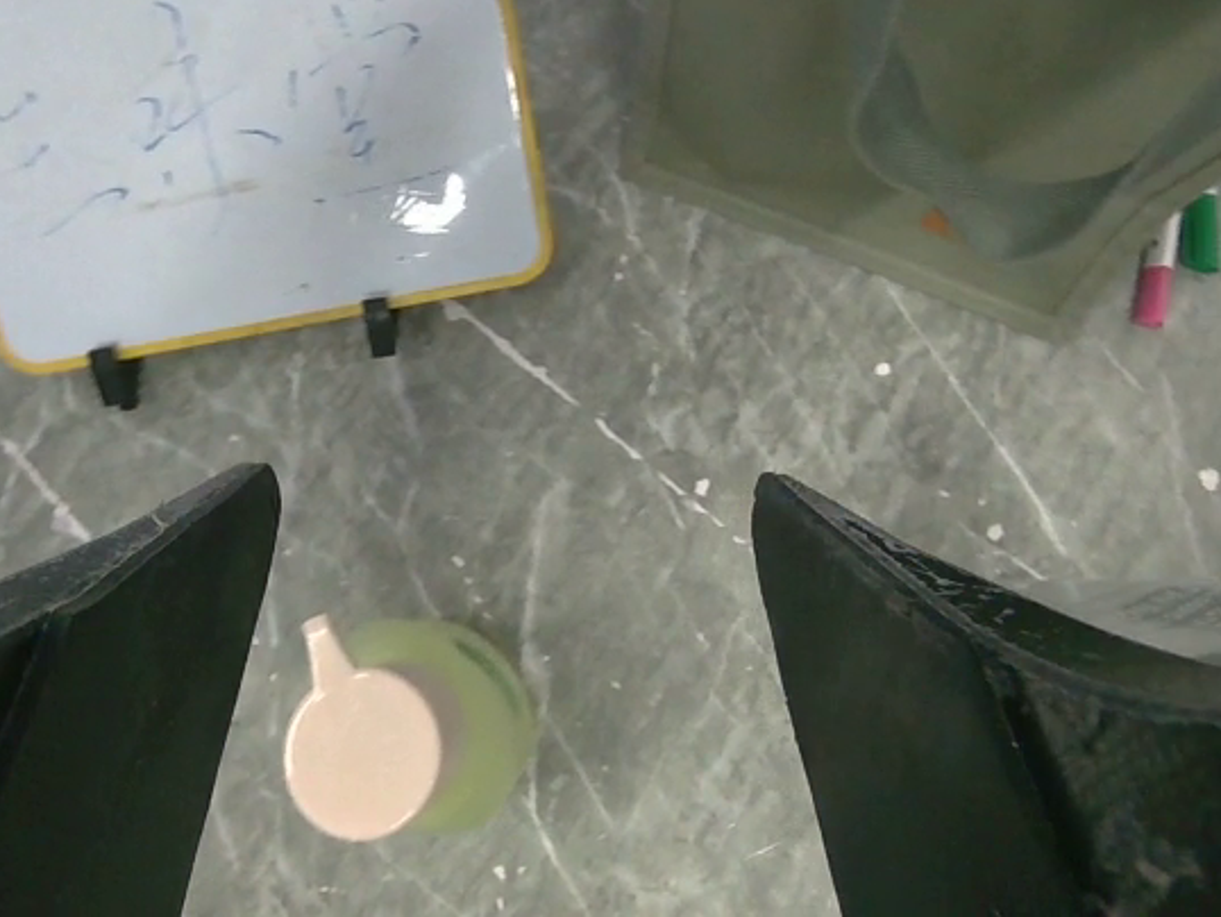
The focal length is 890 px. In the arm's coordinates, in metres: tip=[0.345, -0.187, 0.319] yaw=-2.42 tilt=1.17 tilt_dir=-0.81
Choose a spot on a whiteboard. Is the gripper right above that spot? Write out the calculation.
Whiteboard: at (221, 110)
Where the gripper would land: (586, 597)
Error right in the image ≈ -0.171 m
Error up in the image ≈ 0.226 m
Image right, in the arm's axes = (cos(yaw), sin(yaw)) = (cos(-2.42), sin(-2.42)) = (-0.751, -0.661)
Image up, in the arm's axes = (-sin(yaw), cos(yaw)) = (0.661, -0.751)
Move = error right × image right + error up × image up = -0.171 × (-0.751, -0.661) + 0.226 × (0.661, -0.751) = (0.278, -0.057) m
New position = tip + move = (0.345, -0.187) + (0.278, -0.057) = (0.623, -0.244) m
Distance to move = √(0.278² + (-0.057)²) = 0.284 m
Lined up (within 0.02 m)? 0.284 ≥ 0.02, so no
